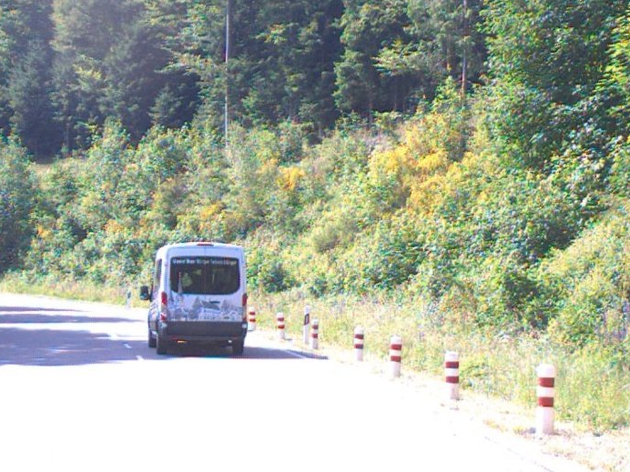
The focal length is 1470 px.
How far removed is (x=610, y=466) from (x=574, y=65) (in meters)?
28.5

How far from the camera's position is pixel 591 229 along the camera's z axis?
3181 cm

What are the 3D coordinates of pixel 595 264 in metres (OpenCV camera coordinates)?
(5.58, 0.53, 29.04)

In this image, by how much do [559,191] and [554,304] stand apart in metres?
5.18

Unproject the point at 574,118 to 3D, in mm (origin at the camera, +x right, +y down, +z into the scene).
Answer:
(6916, -2966, 39024)

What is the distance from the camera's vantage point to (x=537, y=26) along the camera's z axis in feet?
134

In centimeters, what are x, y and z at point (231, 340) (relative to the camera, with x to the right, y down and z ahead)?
(-184, 222, 3257)

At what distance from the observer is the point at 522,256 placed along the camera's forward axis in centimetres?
3402

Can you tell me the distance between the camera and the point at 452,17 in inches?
3083

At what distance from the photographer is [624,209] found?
3085cm

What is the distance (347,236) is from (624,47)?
32.4 meters

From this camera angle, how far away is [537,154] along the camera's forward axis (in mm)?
41366

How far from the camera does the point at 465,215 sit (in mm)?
45446

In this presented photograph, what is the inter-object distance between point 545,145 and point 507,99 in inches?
63.1

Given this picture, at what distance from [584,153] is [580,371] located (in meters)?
16.9

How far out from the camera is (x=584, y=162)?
3635 centimetres

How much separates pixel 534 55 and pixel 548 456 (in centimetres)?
2802

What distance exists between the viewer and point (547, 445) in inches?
576
